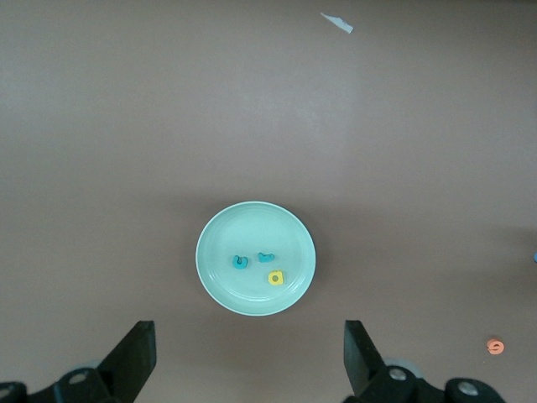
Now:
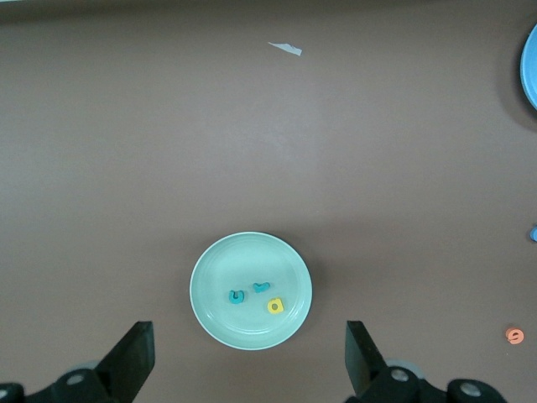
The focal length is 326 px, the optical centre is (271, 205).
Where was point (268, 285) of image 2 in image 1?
[273, 257]
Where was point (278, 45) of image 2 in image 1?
[330, 18]
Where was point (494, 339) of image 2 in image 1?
[475, 346]
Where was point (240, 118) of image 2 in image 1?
[277, 87]
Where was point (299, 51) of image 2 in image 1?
[350, 28]
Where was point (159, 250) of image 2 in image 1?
[172, 203]
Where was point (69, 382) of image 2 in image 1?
on the gripper
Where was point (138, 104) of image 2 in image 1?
[175, 52]
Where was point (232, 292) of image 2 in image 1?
[237, 257]
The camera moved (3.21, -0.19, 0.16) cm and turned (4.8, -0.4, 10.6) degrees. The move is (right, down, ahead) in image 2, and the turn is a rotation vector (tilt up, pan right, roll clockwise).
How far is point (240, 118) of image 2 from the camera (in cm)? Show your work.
Same point in image 1: (277, 87)
Lens distortion: small
Corrected for the turn = (277, 87) rotated by (-4.8, 0.4, -10.6) degrees = (260, 118)
Parallax in x = 260 - 240 = 20 px
Pixels from centre = 260 - 271 = -11 px
Depth = (focal length * move right - pixels from centre * move ahead) / parallax = (326 * 3.21 - (-11) * 0.16) / 20 = (1046.46 - (-1.76)) / 20 = 1048.22 / 20 = 52.4 cm
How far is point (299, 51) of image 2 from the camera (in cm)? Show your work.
Same point in image 1: (350, 28)
Lens distortion: small
Corrected for the turn = (350, 28) rotated by (-4.8, 0.4, -10.6) degrees = (319, 51)
Parallax in x = 319 - 299 = 20 px
Pixels from centre = 319 - 271 = 48 px
Depth = (focal length * move right - pixels from centre * move ahead) / parallax = (326 * 3.21 - 48 * 0.16) / 20 = (1046.46 - 7.68) / 20 = 1038.78 / 20 = 51.9 cm
